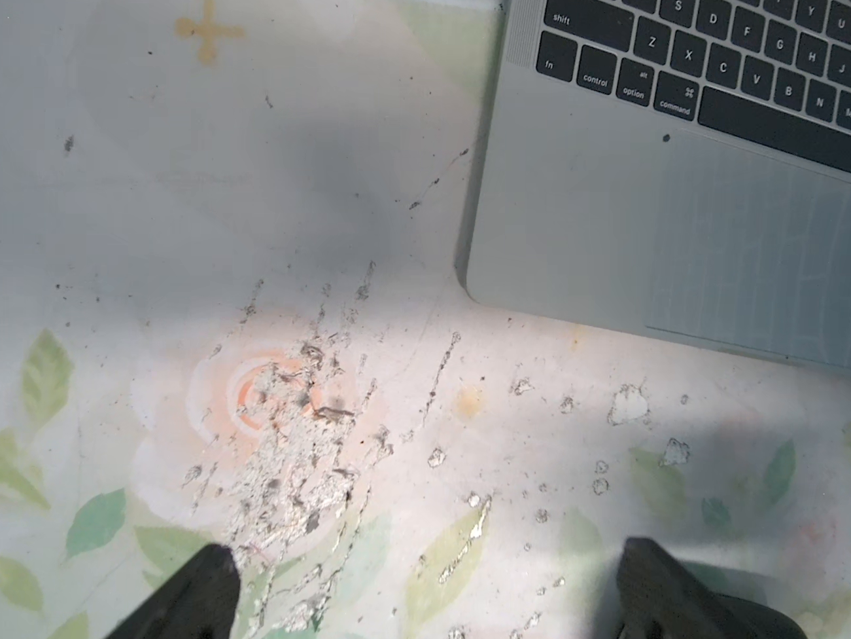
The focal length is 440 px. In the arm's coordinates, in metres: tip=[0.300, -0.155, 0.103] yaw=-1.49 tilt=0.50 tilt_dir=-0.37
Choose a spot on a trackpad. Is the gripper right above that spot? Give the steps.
Trackpad: pixel (771, 239)
Going straight down, the gripper lands at: (379, 423)
Offset right in the picture ≈ 0.188 m
Offset up in the picture ≈ 0.073 m
Picture right, in the arm's axes = (cos(yaw), sin(yaw)) = (cos(-1.49), sin(-1.49)) = (0.081, -0.997)
Picture up, in the arm's axes = (-sin(yaw), cos(yaw)) = (0.997, 0.081)
Move = offset right · picture right + offset up · picture up = 0.188 · (0.081, -0.997) + 0.073 · (0.997, 0.081) = (0.088, -0.182) m
Target = tip + move = (0.300, -0.155) + (0.088, -0.182) = (0.388, -0.337) m
Length of the move = √(0.088² + (-0.182)²) = 0.202 m
Lined up (within 0.02 m)? 0.202 ≥ 0.02, so no
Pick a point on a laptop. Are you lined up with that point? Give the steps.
Laptop: pixel (771, 61)
Going straight down, the gripper lands at: (379, 423)
Offset right in the picture ≈ 0.184 m
Offset up in the picture ≈ 0.151 m
Picture right, in the arm's axes = (cos(yaw), sin(yaw)) = (cos(-1.49), sin(-1.49)) = (0.081, -0.997)
Picture up, in the arm's axes = (-sin(yaw), cos(yaw)) = (0.997, 0.081)
Move = offset right · picture right + offset up · picture up = 0.184 · (0.081, -0.997) + 0.151 · (0.997, 0.081) = (0.165, -0.171) m
Target = tip + move = (0.300, -0.155) + (0.165, -0.171) = (0.465, -0.326) m
Length of the move = √(0.165² + (-0.171)²) = 0.238 m
Lined up (within 0.02 m)? 0.238 ≥ 0.02, so no
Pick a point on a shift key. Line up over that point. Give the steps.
Shift key: pixel (588, 18)
Going straight down, the gripper lands at: (379, 423)
Offset right in the picture ≈ 0.089 m
Offset up in the picture ≈ 0.159 m
Picture right, in the arm's axes = (cos(yaw), sin(yaw)) = (cos(-1.49), sin(-1.49)) = (0.081, -0.997)
Picture up, in the arm's axes = (-sin(yaw), cos(yaw)) = (0.997, 0.081)
Move = offset right · picture right + offset up · picture up = 0.089 · (0.081, -0.997) + 0.159 · (0.997, 0.081) = (0.166, -0.076) m
Target = tip + move = (0.300, -0.155) + (0.166, -0.076) = (0.466, -0.231) m
Length of the move = √(0.166² + (-0.076)²) = 0.183 m
Lined up already (within 0.02 m)? 0.183 ≥ 0.02, so no
